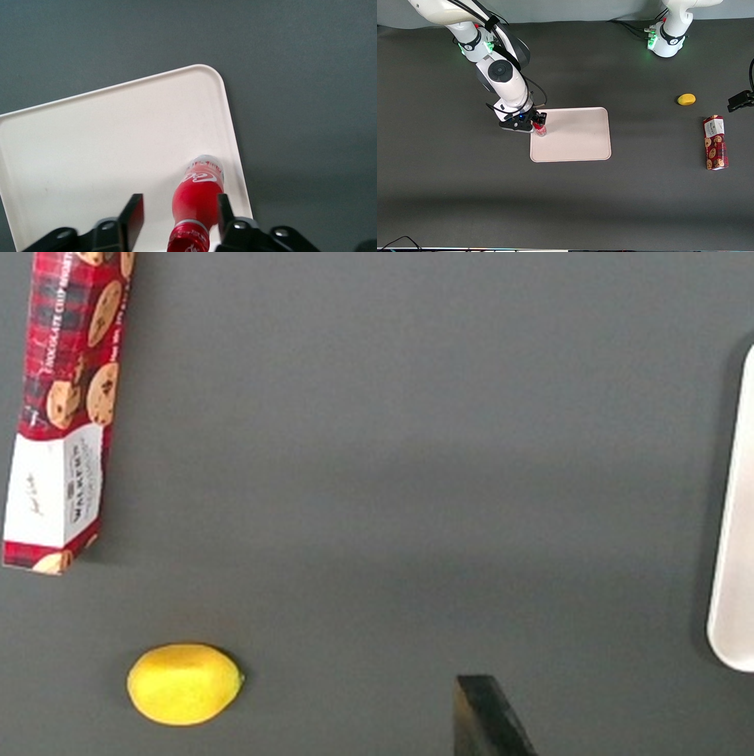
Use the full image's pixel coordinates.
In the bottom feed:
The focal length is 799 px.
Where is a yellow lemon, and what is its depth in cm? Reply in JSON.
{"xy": [184, 682], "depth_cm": 56.0}
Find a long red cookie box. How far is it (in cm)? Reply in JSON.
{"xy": [68, 384], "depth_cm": 48.7}
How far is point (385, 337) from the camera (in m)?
0.55
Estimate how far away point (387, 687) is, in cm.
60.3
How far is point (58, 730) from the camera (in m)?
0.61
